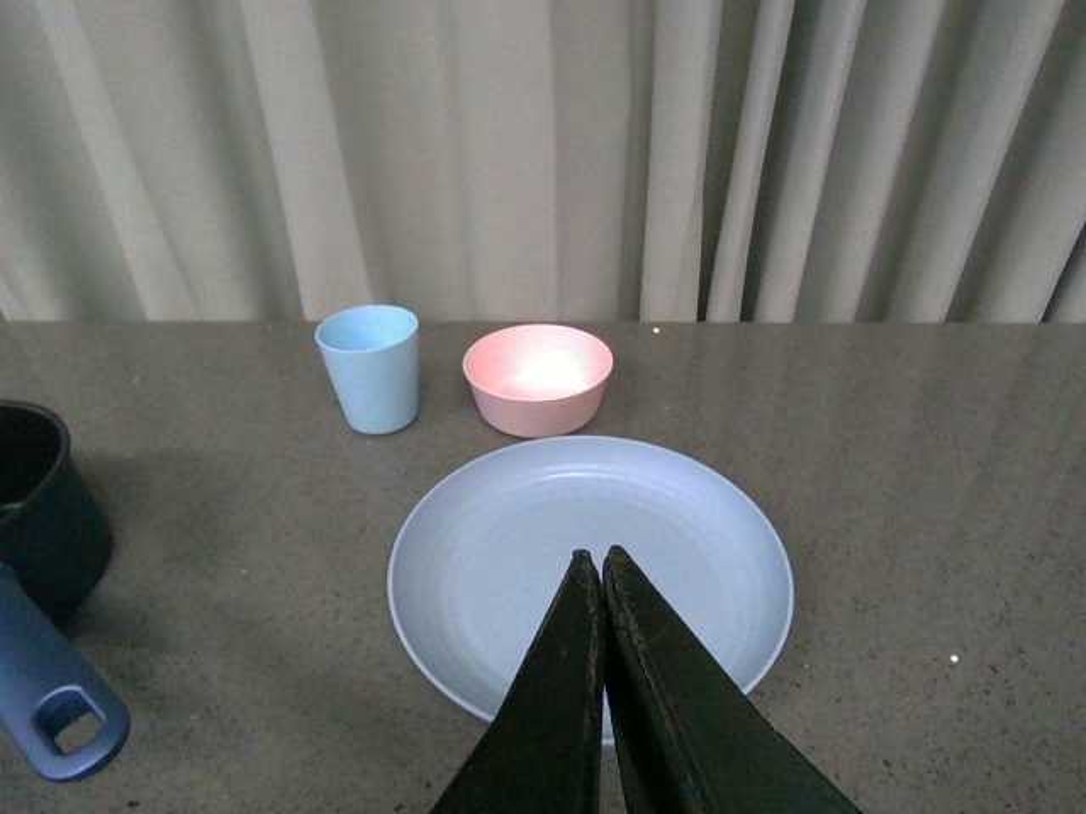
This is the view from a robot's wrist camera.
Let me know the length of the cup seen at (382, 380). about 10 cm
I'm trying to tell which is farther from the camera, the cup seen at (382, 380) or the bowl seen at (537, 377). the bowl
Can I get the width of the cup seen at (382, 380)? about 7 cm
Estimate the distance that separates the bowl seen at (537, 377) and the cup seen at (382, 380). about 14 cm
